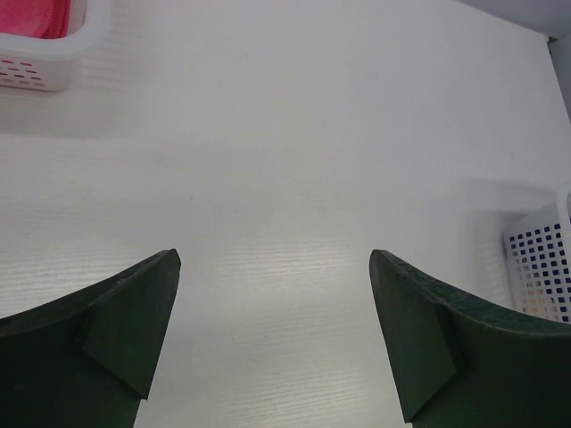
Input: Along the optical axis, what's the offset from the spot at pixel 102,397 to the spot at pixel 527,165?
Output: 473 mm
Input: Has the spot at pixel 22,68 got more than 500 mm of space between it and the camera? Return a boolean.
Output: False
Input: Checking: how far is the spot at pixel 269,328 from my camera right now?
Output: 327 mm
Input: I'm trying to figure out if the spot at pixel 70,158 or the spot at pixel 361,148 is closer to the camera. Which?
Output: The spot at pixel 70,158
